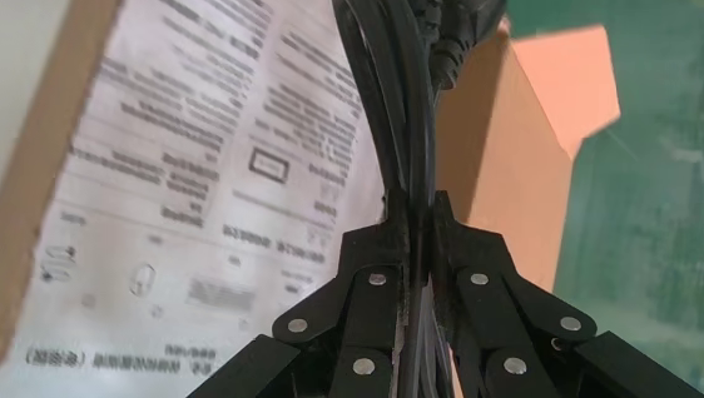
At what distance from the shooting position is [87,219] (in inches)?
7.29

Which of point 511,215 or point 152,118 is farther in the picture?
point 511,215

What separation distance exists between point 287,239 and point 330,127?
55mm

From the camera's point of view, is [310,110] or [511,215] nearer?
[310,110]

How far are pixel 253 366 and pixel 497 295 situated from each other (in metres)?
0.05

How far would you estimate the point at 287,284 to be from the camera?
0.25 metres

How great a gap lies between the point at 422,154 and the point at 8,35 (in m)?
0.13

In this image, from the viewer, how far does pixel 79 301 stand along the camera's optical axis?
0.607 ft

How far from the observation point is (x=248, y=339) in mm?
233

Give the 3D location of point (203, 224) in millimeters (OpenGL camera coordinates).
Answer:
(-57, -10, -214)

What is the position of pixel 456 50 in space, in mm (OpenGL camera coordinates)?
(31, 44, -159)

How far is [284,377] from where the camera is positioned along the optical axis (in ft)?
0.31

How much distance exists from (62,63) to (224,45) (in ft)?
0.19

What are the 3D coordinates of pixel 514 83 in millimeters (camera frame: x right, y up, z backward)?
(86, 61, -284)

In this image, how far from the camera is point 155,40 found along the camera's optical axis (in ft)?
0.64

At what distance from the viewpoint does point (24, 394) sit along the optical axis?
6.90 inches

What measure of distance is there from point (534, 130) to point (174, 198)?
0.22 metres

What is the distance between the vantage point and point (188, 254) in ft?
0.69

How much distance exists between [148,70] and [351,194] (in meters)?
0.11

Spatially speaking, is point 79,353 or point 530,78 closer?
point 79,353

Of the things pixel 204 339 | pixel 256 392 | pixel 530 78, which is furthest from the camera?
pixel 530 78

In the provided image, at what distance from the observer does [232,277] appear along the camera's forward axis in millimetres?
225

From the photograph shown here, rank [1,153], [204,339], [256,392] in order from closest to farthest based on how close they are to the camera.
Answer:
[256,392], [1,153], [204,339]
